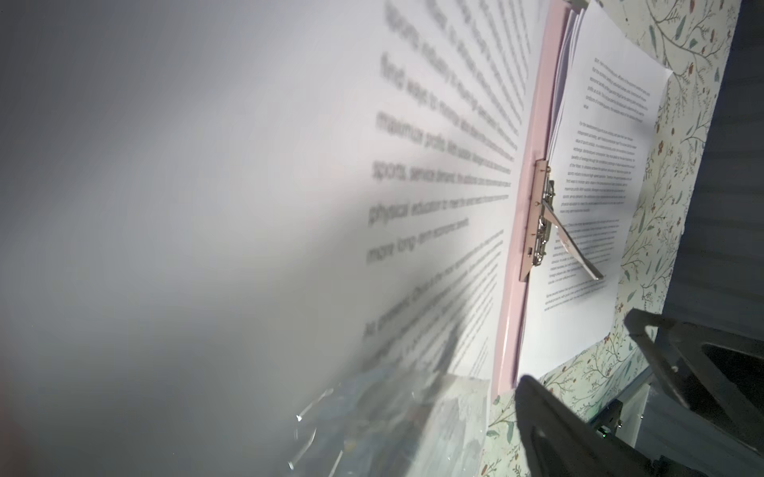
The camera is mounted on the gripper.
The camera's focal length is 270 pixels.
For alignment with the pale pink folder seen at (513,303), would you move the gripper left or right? right
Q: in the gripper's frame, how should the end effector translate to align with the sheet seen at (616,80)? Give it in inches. right: 9.0 in and up: 3.9 in
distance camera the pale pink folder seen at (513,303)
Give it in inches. about 9.2 in
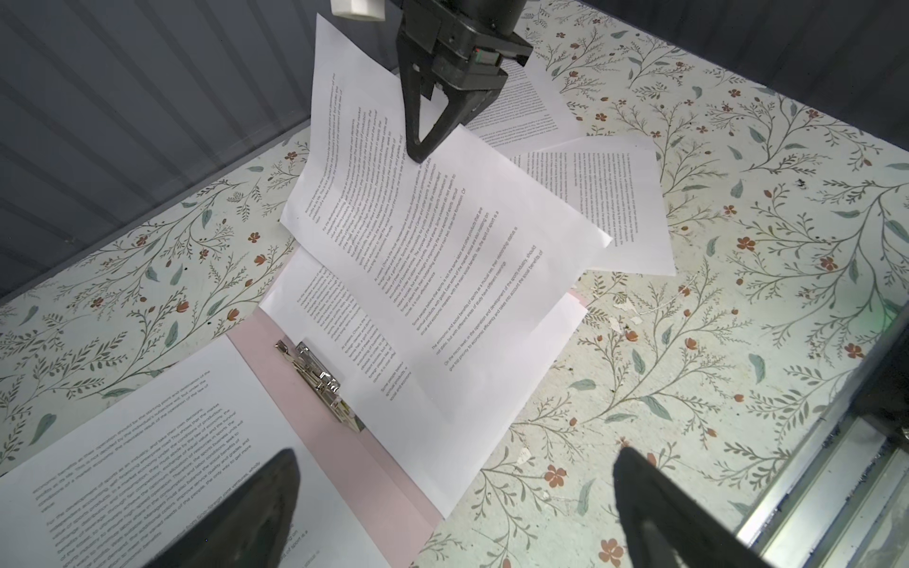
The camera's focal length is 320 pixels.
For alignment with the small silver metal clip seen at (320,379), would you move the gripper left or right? left
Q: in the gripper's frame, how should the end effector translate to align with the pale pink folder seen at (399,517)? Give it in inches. left: 1.9 in and down: 8.5 in
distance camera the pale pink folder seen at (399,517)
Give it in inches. about 11.3 in
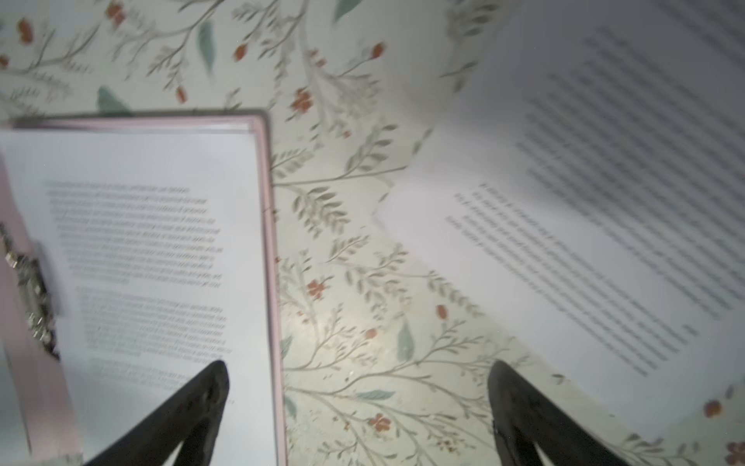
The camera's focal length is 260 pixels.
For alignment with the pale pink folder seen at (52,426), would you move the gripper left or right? left
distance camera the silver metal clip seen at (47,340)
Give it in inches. about 9.5 in
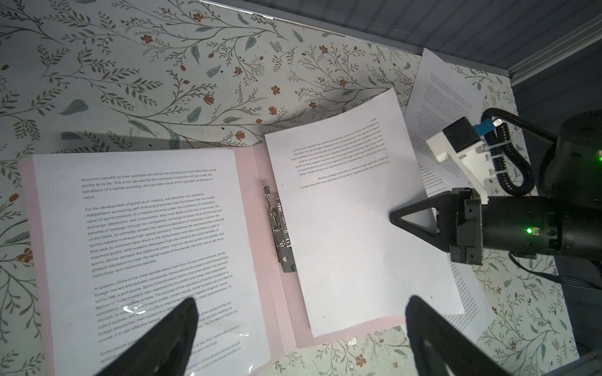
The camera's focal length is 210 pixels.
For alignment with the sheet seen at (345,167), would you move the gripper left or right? right
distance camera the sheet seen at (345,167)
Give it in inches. about 12.5 in
